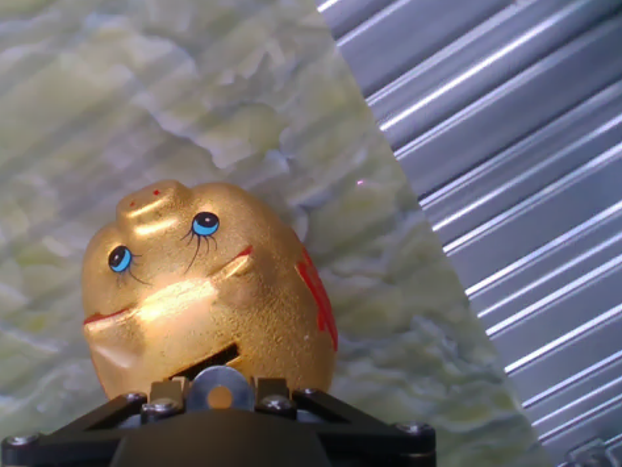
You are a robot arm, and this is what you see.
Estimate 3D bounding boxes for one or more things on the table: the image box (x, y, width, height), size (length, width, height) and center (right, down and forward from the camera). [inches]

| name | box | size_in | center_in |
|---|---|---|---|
| gold piggy bank | [82, 180, 255, 217] | [4.9, 3.6, 4.7] | [-2.1, 0.6, 12.2] |

